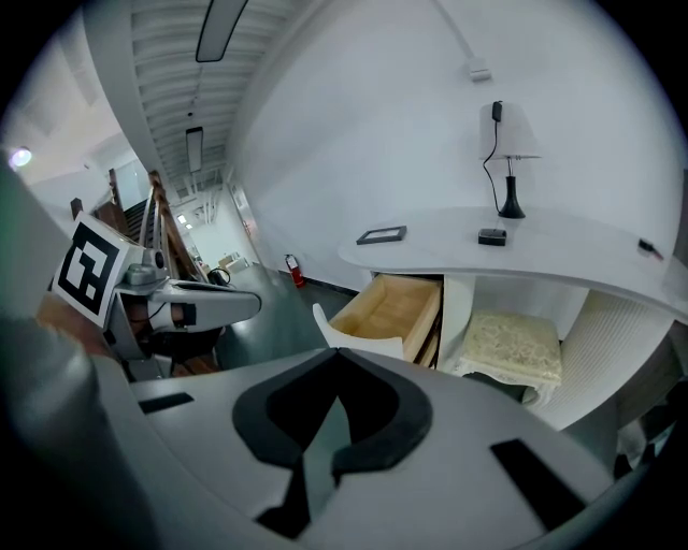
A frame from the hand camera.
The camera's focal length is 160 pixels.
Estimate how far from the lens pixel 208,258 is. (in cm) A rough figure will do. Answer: 483
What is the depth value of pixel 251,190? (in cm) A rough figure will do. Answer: 210
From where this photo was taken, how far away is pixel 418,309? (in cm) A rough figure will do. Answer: 50
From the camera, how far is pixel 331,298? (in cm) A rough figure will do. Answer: 171
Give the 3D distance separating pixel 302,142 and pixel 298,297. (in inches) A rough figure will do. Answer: 64
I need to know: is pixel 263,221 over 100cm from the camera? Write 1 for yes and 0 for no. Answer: 1
